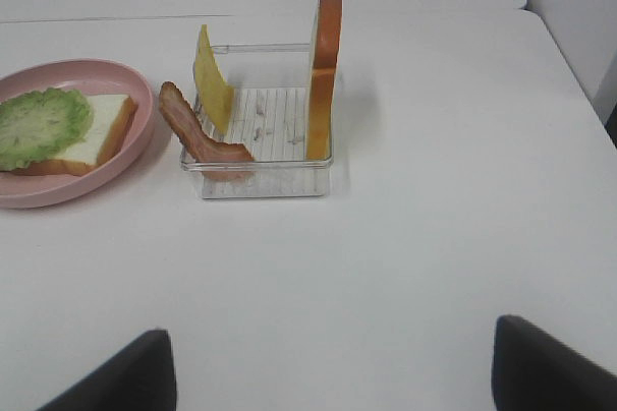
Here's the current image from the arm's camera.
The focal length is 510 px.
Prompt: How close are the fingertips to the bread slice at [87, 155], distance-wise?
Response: 0.435m

